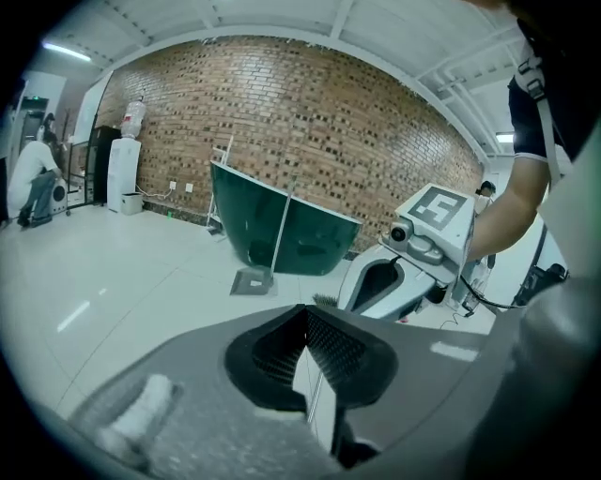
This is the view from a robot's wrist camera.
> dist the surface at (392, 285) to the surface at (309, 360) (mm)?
About 599 mm, straight-line.
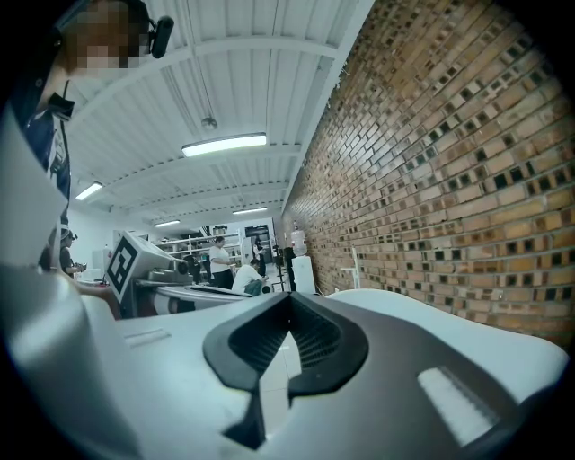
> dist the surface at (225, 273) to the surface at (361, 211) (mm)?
About 3067 mm, straight-line.
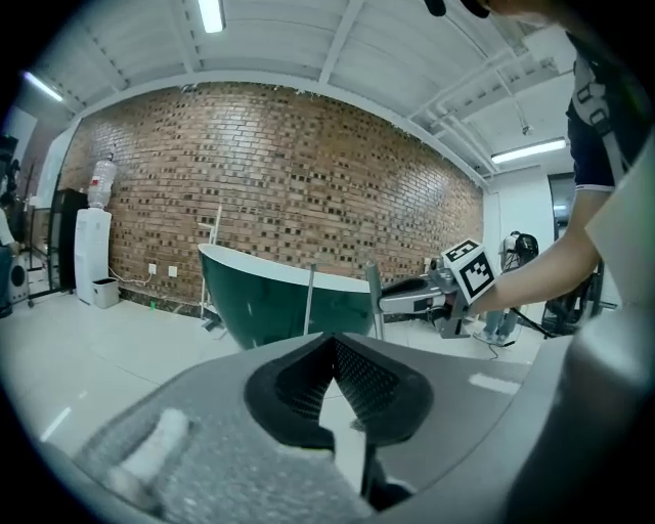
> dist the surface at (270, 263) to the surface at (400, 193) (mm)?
About 1544 mm, straight-line.
